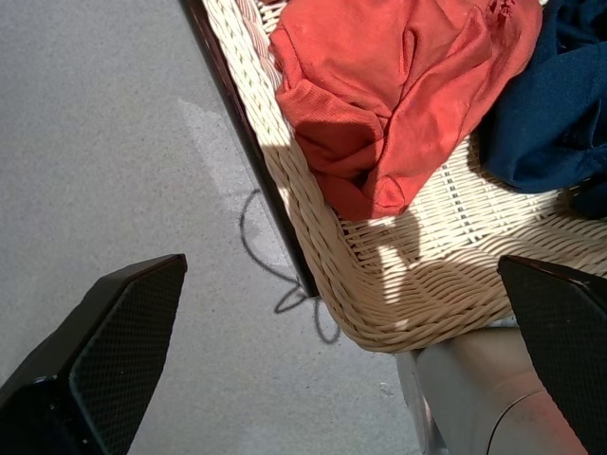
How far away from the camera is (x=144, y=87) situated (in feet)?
2.001

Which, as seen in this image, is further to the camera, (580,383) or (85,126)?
(85,126)

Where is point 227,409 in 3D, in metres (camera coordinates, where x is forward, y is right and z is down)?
(0.638, -0.128, 0.311)

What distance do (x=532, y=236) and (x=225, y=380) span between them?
0.541m

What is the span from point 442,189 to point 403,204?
0.035 m

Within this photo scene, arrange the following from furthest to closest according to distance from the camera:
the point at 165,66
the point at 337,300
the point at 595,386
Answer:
the point at 165,66
the point at 337,300
the point at 595,386

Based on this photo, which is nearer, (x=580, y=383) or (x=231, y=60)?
(x=580, y=383)

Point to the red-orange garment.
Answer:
[389, 85]

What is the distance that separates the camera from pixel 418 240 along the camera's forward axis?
0.833 feet

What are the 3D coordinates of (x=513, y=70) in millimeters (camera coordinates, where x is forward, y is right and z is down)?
(244, 142, -107)

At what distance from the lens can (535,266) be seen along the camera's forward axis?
91 millimetres

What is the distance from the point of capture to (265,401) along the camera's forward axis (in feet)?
2.070

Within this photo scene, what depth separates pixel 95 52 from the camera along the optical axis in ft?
2.012

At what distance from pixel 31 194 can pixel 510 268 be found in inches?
29.96

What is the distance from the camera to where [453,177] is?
260 mm

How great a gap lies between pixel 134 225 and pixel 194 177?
13.4cm

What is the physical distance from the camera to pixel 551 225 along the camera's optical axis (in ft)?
0.848

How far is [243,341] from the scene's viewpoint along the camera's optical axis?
627mm
